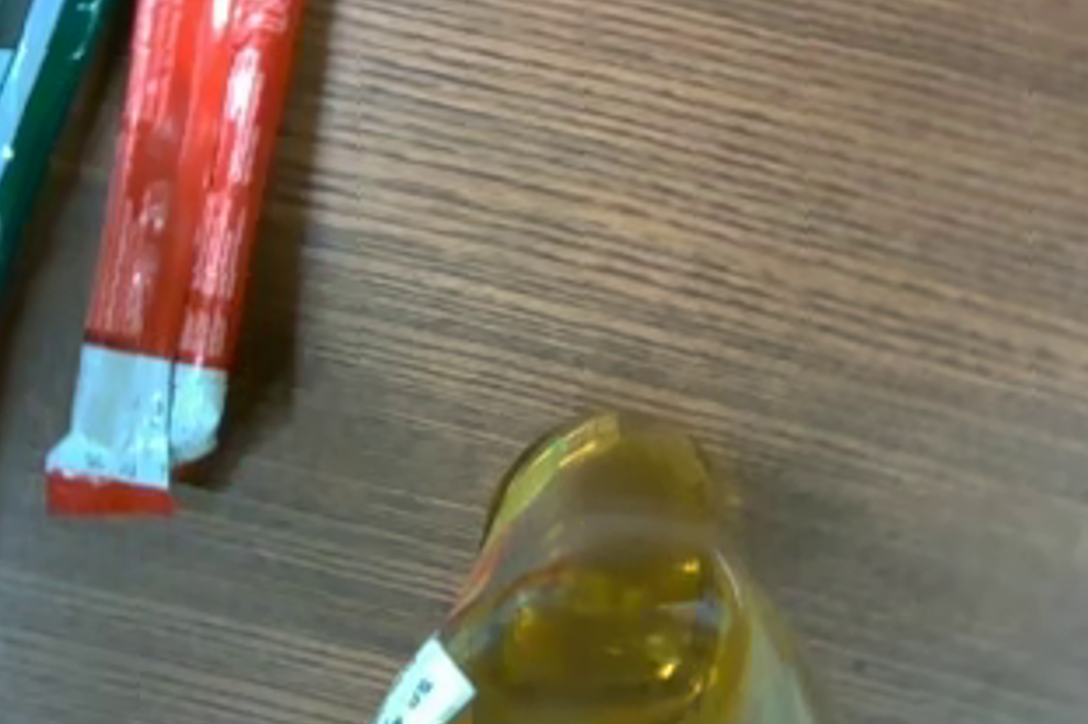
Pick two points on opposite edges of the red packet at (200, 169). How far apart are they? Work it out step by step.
Physical span ≈ 2.5 cm
Edge pixels: (121, 155), (262, 181)
Apparent span = √((262 − 121)² + (181 − 155)²) = 143 px
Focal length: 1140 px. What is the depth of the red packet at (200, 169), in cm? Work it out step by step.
Distance = focal length × physical span ÷ apparent span = 1140 × 2.5 ÷ 143 = 19.9 cm
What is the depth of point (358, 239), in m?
0.21
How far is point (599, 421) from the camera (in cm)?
21.6
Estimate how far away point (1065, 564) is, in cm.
21.7
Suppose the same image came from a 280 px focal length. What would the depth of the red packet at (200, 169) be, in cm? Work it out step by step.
Distance = focal length × physical span ÷ apparent span = 280 × 2.5 ÷ 143 = 4.9 cm
